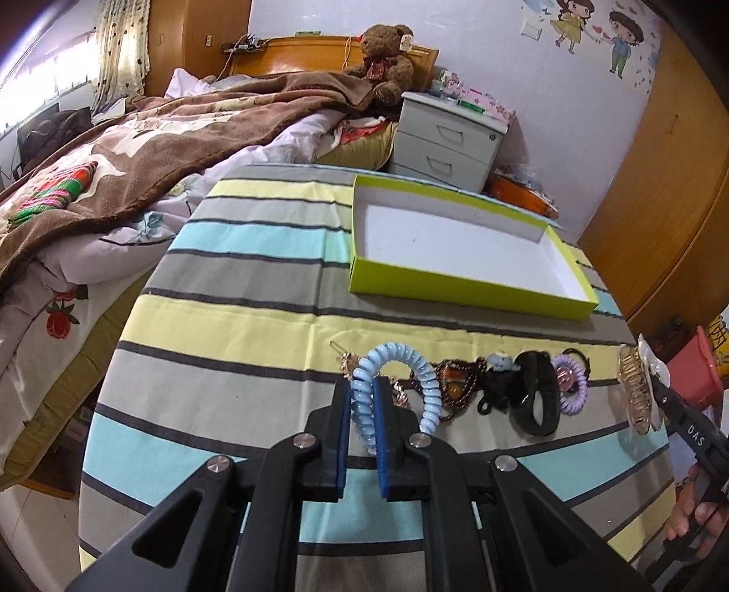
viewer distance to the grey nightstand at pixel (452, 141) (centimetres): 84
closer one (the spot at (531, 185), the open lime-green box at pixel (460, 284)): open lime-green box at pixel (460, 284)
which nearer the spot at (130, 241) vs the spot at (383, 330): spot at (383, 330)
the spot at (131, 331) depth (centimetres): 16
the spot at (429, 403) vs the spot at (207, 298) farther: spot at (207, 298)
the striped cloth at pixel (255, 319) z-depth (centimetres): 19
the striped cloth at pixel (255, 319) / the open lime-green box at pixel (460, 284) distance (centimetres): 15
